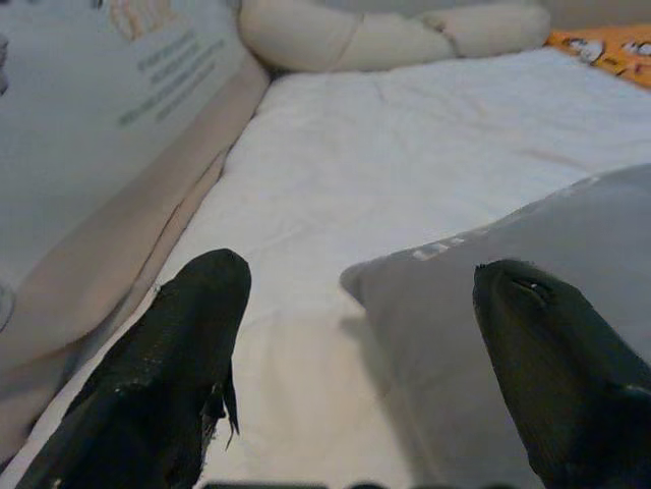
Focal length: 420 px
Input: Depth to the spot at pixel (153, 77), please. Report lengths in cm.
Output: 52.2 cm
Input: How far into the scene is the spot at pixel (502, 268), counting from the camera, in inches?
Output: 3.6 in
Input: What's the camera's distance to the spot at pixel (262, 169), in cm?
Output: 60.2 cm
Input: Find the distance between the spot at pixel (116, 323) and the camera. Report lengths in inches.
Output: 14.6 in
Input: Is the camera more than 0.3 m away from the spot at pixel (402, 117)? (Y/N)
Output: Y
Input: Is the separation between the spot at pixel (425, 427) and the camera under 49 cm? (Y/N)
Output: Y
